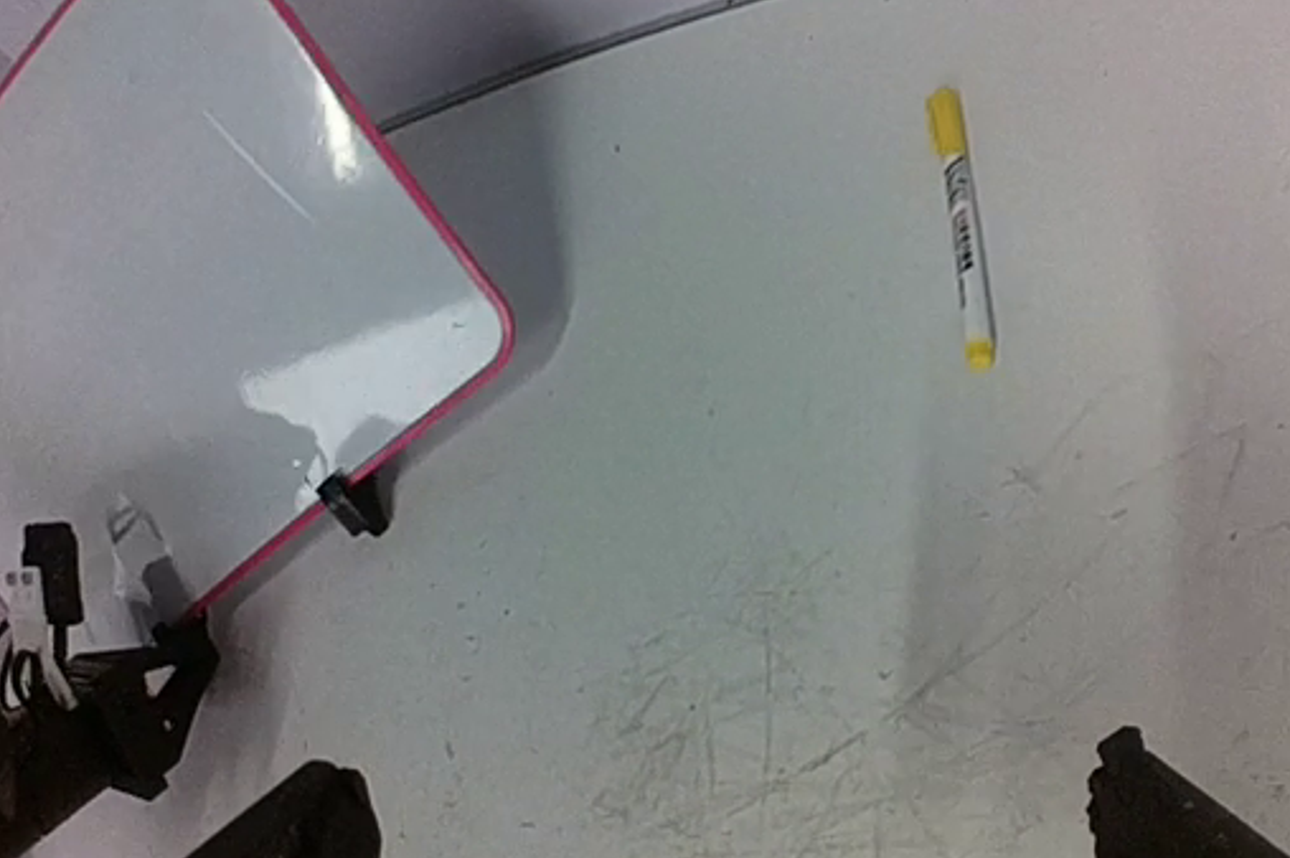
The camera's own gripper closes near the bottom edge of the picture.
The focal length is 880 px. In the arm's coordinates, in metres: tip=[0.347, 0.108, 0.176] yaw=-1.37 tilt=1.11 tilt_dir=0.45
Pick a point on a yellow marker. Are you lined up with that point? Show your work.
Yellow marker: pixel (963, 227)
Going straight down, the gripper lands at: (1001, 848)
Error right in the picture: about 0.022 m, ignoring height (the point only appears left of the landing spot because of the viewpoint)
Error up in the picture: about 0.225 m
Picture right, in the arm's axes = (cos(yaw), sin(yaw)) = (cos(-1.37), sin(-1.37)) = (0.199, -0.980)
Picture up, in the arm's axes = (-sin(yaw), cos(yaw)) = (0.980, 0.199)
Move = error right * picture right + error up * picture up = 0.022 * (0.199, -0.980) + 0.225 * (0.980, 0.199) = (0.225, 0.023) m
Goal = tip + move = (0.347, 0.108) + (0.225, 0.023) = (0.572, 0.131) m
Distance to move = sqrt(0.225^2 + 0.023^2) = 0.226 m
Lined up (within 0.02 m)? 0.226 >= 0.02, so no
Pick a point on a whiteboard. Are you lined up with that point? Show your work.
Whiteboard: pixel (186, 255)
Going straight down, the gripper lands at: (1001, 848)
Error right in the picture: about -0.293 m
Error up in the picture: about 0.237 m
Picture right, in the arm's axes = (cos(yaw), sin(yaw)) = (cos(-1.37), sin(-1.37)) = (0.199, -0.980)
Picture up, in the arm's axes = (-sin(yaw), cos(yaw)) = (0.980, 0.199)
Move = error right * picture right + error up * picture up = -0.293 * (0.199, -0.980) + 0.237 * (0.980, 0.199) = (0.174, 0.334) m
Goal = tip + move = (0.347, 0.108) + (0.174, 0.334) = (0.521, 0.442) m
Distance to move = sqrt(0.174^2 + 0.334^2) = 0.377 m
Lined up (within 0.02 m)? 0.377 >= 0.02, so no
